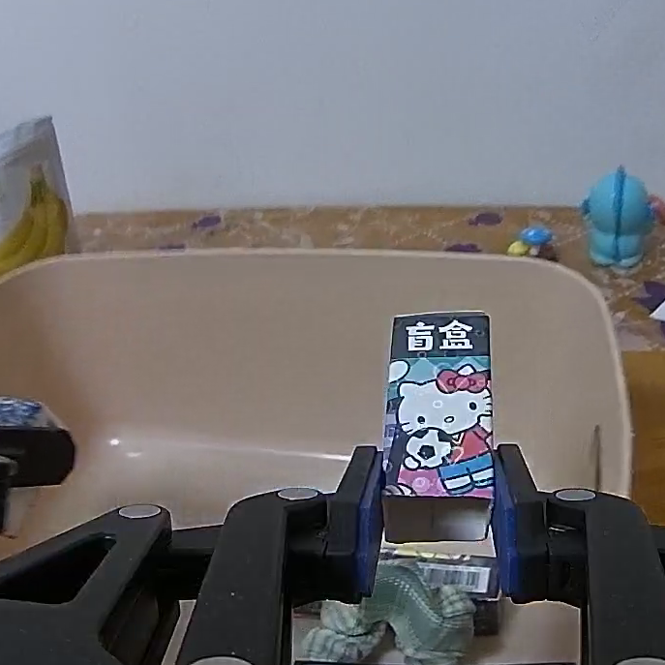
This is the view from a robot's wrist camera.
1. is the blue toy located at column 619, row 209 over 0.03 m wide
yes
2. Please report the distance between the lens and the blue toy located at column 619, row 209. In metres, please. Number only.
0.479
